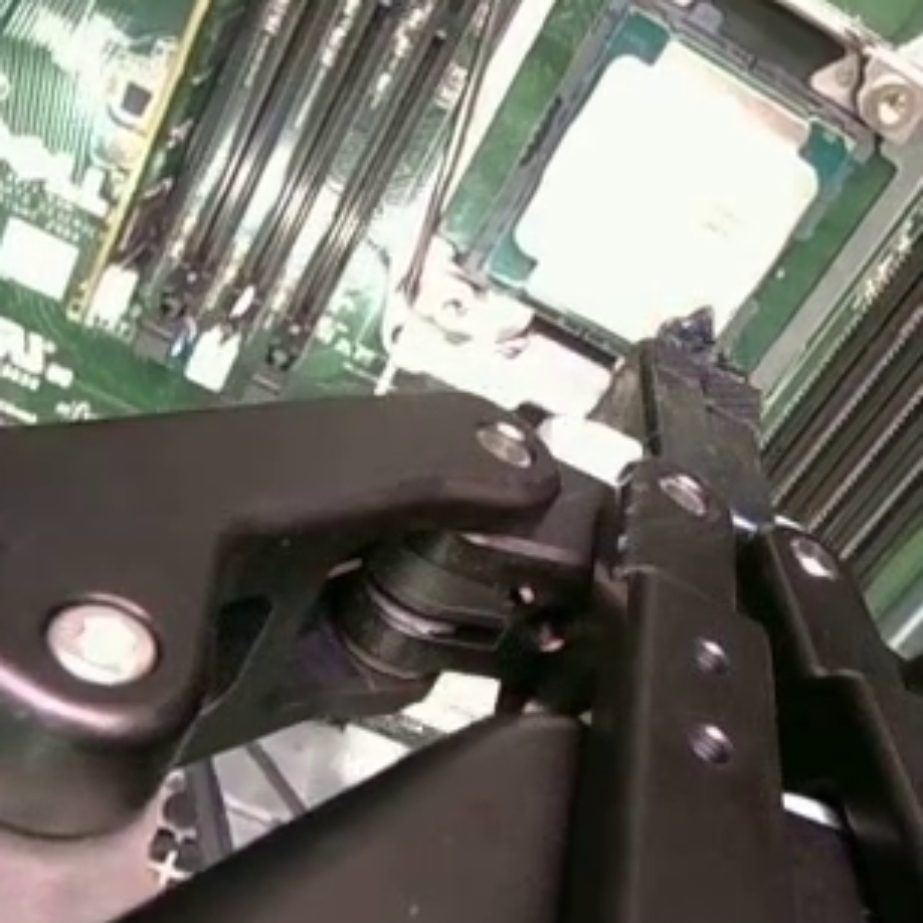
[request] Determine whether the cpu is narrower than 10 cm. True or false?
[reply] true
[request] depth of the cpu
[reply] 20.4 cm
